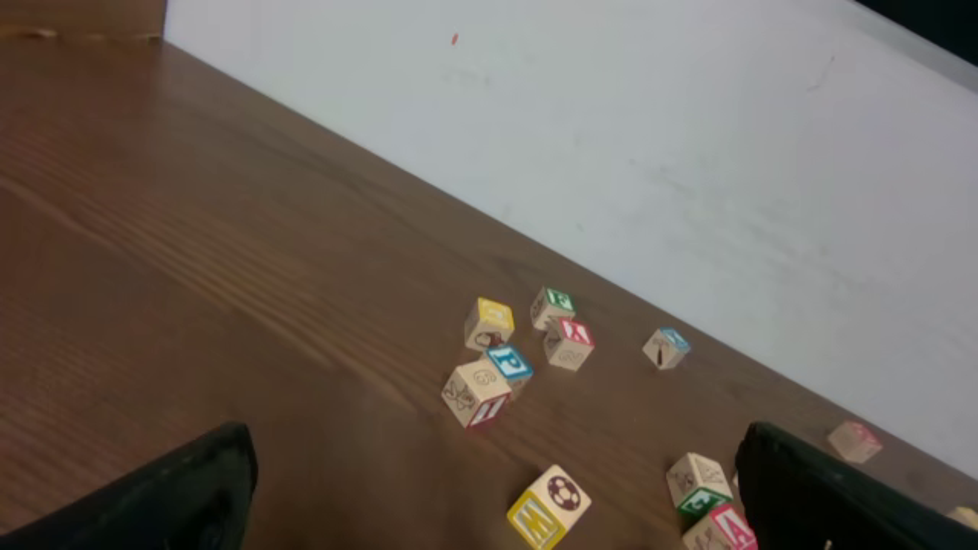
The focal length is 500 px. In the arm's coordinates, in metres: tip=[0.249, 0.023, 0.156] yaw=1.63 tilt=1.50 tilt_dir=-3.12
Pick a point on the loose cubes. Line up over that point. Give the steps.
Loose cubes: pixel (505, 367)
Where the gripper would land: below the image
Error right in the image ≈ 0.077 m
Error up in the image ≈ 0.201 m
Image right, in the arm's axes = (cos(yaw), sin(yaw)) = (cos(1.63), sin(1.63)) = (-0.059, 0.998)
Image up, in the arm's axes = (-sin(yaw), cos(yaw)) = (-0.998, -0.059)
Move = error right × image right + error up × image up = 0.077 × (-0.059, 0.998) + 0.201 × (-0.998, -0.059) = (-0.205, 0.065) m
Goal = tip + move = (0.249, 0.023) + (-0.205, 0.065) = (0.044, 0.088) m
Distance to move = √((-0.205)² + 0.065²) = 0.215 m
Lined up before the move (within 0.02 m)? 0.215 ≥ 0.02, so no
